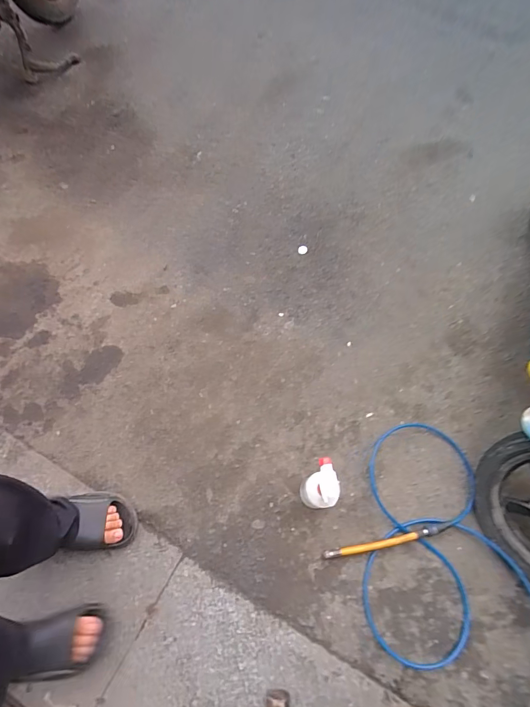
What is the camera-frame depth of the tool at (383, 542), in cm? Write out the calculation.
Edge pixels: (322, 558), (441, 530)
Real size parallel to the image plane ≈ 28.3 cm
Apparent size = √((441 − 322)² + (558 − 530)²) = 122 px
Focal length ≈ 370 px
Depth = focal length × real size ÷ apparent size = 370 × 28.3 ÷ 122 = 85.8 cm
